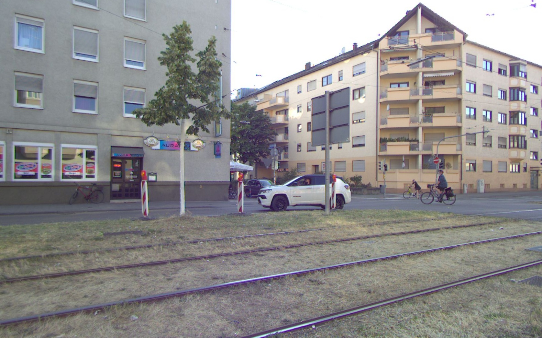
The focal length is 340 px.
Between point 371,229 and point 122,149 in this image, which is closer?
point 371,229

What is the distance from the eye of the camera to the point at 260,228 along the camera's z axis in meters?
8.66

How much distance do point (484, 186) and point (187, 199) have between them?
3503cm

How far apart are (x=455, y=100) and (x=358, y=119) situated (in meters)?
9.98

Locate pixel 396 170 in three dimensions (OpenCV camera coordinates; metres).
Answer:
(13.20, 0.20, 36.15)

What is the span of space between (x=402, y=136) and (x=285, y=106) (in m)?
21.7

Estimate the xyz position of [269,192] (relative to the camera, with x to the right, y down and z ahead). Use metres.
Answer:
(-0.06, 1.04, 15.60)

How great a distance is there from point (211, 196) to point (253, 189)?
31.8ft

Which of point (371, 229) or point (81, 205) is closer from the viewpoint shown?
point (371, 229)

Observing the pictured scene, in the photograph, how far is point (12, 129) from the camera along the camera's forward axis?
15937 millimetres

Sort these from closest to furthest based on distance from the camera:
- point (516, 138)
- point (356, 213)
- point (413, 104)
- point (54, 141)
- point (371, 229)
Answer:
point (371, 229) → point (356, 213) → point (54, 141) → point (413, 104) → point (516, 138)

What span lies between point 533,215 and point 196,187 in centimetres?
1655

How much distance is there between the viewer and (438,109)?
141 ft

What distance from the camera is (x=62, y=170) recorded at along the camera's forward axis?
17.1 m

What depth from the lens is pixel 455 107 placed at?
36.7 meters

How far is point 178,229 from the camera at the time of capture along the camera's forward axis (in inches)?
325

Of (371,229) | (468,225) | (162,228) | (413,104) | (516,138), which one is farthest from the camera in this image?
(516,138)

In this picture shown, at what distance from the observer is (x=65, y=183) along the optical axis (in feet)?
56.2

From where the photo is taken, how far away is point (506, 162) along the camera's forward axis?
4223 centimetres

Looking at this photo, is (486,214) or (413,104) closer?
(486,214)

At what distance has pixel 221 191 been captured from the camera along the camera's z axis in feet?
72.2

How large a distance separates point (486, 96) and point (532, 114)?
1117 cm

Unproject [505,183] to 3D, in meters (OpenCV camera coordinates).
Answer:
(28.33, 1.73, 42.04)
